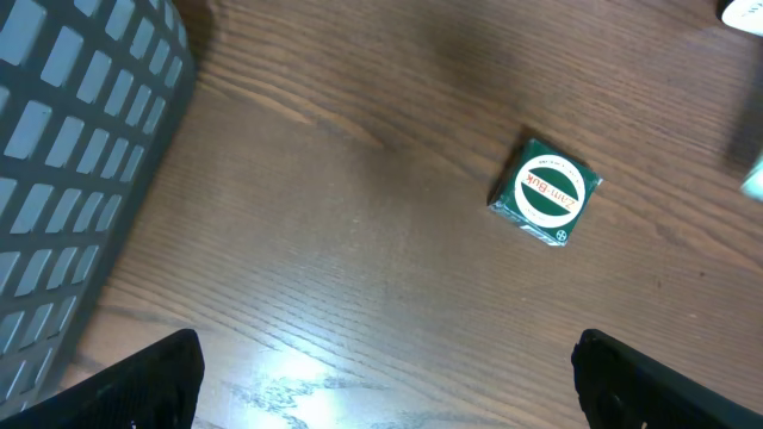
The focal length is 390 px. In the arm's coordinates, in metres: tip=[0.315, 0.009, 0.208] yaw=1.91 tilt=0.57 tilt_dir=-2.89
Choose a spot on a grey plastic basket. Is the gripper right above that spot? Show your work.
Grey plastic basket: at (97, 63)
Where the gripper would land: (365, 285)
Offset right in the image ≈ -0.141 m
Offset up in the image ≈ 0.119 m
Image right, in the arm's axes = (cos(yaw), sin(yaw)) = (cos(1.91), sin(1.91)) = (-0.333, 0.943)
Image up, in the arm's axes = (-sin(yaw), cos(yaw)) = (-0.943, -0.333)
Move = offset right × image right + offset up × image up = -0.141 × (-0.333, 0.943) + 0.119 × (-0.943, -0.333) = (-0.065, -0.173) m
Target = tip + move = (0.315, 0.009) + (-0.065, -0.173) = (0.250, -0.164) m
Length of the move = √((-0.065)² + (-0.173)²) = 0.185 m
Lined up (within 0.02 m)? 0.185 ≥ 0.02, so no
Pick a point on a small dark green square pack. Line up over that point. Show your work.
Small dark green square pack: at (541, 198)
Where the gripper would land: (365, 285)
Offset right in the image ≈ 0.134 m
Offset up in the image ≈ 0.069 m
Image right, in the arm's axes = (cos(yaw), sin(yaw)) = (cos(1.91), sin(1.91)) = (-0.333, 0.943)
Image up, in the arm's axes = (-sin(yaw), cos(yaw)) = (-0.943, -0.333)
Move = offset right × image right + offset up × image up = 0.134 × (-0.333, 0.943) + 0.069 × (-0.943, -0.333) = (-0.110, 0.103) m
Target = tip + move = (0.315, 0.009) + (-0.110, 0.103) = (0.205, 0.112) m
Length of the move = √((-0.110)² + 0.103²) = 0.151 m
Lined up to begin with (within 0.02 m)? 0.151 ≥ 0.02, so no
